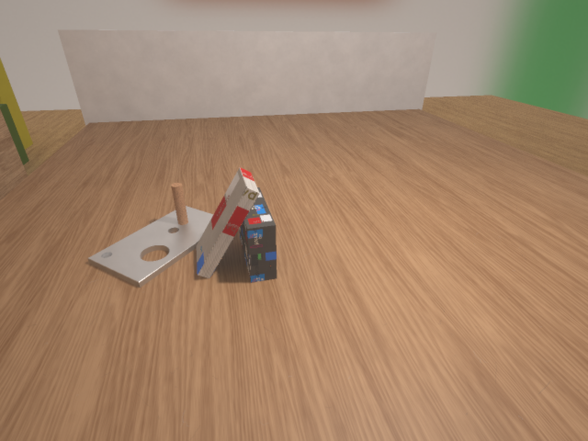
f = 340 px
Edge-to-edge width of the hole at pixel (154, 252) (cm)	4
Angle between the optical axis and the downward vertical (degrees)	60
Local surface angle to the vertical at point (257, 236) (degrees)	0
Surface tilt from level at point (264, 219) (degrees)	0
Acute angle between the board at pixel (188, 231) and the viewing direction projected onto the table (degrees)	28
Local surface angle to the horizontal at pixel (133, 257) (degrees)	0
